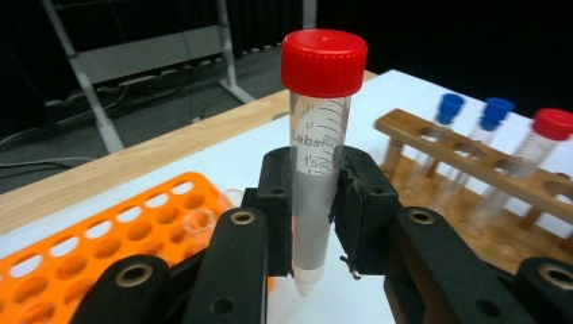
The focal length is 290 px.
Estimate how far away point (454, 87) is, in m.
0.993
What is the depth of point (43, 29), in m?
1.536
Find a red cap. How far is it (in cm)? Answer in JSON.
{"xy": [323, 64], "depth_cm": 6.5}
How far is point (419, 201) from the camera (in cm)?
28.0
